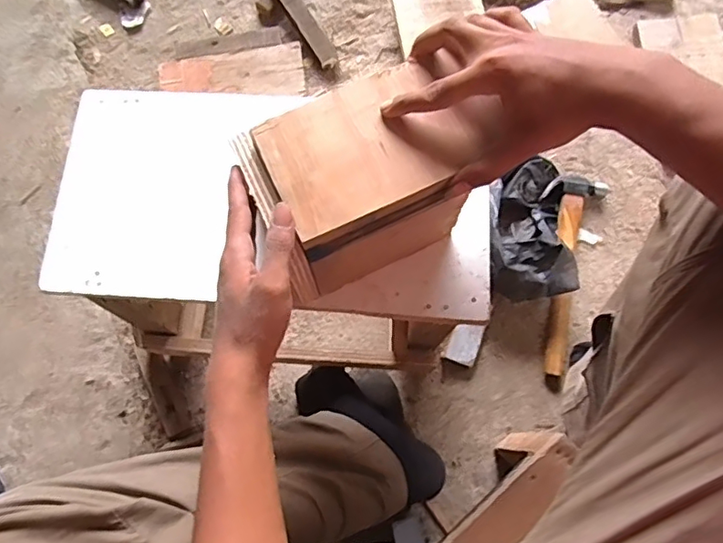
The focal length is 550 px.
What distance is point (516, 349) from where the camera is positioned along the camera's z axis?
0.753 meters

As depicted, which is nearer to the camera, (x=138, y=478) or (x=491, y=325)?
(x=138, y=478)

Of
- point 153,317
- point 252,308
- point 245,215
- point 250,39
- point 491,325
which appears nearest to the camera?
point 252,308

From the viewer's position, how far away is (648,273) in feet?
1.428

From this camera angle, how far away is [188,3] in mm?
911

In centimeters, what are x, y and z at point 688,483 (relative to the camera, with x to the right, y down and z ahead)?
(20.9, 13.5, 35.7)

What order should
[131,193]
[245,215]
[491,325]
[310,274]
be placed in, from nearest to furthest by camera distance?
[245,215] → [310,274] → [131,193] → [491,325]

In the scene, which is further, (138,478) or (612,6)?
(612,6)

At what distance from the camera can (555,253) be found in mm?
722

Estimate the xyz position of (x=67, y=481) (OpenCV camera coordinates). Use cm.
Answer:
(-23.2, 16.5, 42.8)

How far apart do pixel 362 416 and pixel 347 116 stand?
36.9 cm

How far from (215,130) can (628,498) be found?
486mm

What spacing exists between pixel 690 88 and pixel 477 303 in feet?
0.770

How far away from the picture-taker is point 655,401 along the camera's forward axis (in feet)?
1.254

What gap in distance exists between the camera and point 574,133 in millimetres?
369

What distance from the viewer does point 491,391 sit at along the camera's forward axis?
2.437 feet

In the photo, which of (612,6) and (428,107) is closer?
(428,107)

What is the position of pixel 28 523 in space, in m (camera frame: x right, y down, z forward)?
(-0.220, 0.166, 0.358)

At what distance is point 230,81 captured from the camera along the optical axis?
33.33 inches

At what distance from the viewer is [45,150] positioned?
0.816m

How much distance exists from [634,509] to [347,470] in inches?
10.80

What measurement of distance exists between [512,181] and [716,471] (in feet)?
1.586

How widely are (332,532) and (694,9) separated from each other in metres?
0.919
